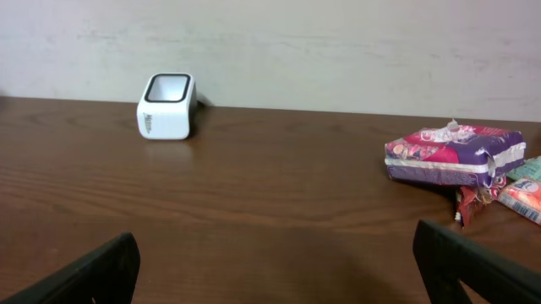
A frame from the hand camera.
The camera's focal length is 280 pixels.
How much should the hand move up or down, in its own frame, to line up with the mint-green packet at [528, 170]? Down by 10.3 cm
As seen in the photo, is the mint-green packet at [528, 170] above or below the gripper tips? Above
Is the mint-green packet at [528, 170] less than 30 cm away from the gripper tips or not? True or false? False
